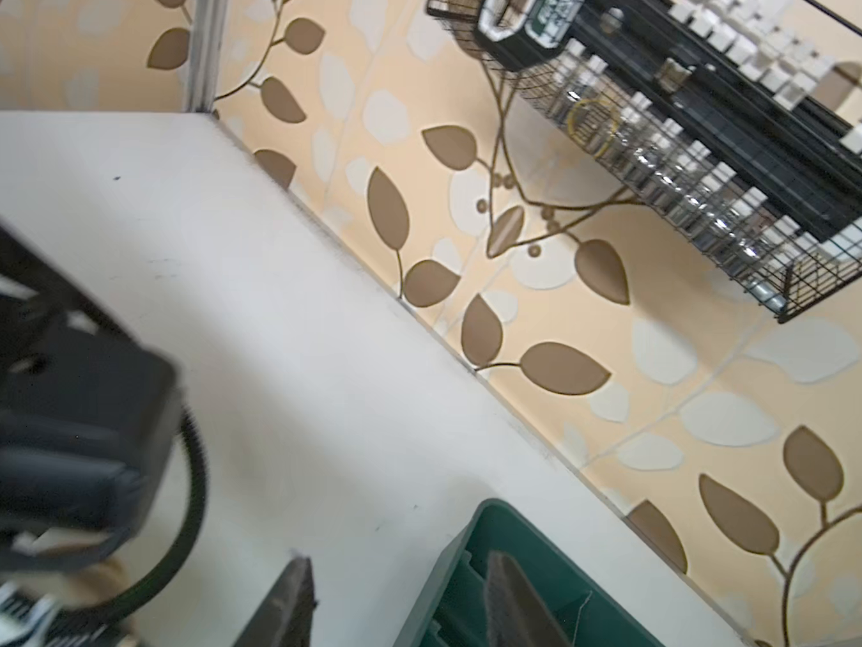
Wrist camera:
In the gripper's forward direction, the gap from the tips to the green tray at (x=635, y=628) measures 15.5 cm.
To be in line with the green tray at (x=635, y=628), the fingertips should slide 19.8 cm right.
Viewed through the wrist-mounted camera, the green tray at (x=635, y=628) is displaced vertically from the gripper's boresight by 27.7 cm down.
